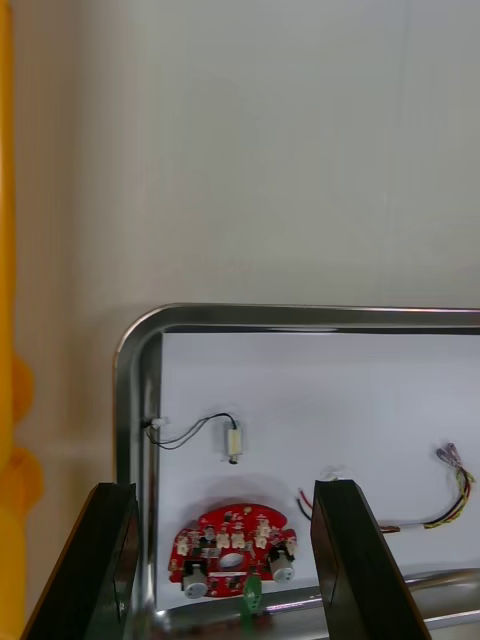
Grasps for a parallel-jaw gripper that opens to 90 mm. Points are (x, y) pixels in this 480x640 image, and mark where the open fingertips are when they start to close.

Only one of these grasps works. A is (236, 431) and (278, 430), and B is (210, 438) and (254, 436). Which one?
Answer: B

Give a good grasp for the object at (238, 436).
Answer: [[210, 441], [254, 437]]

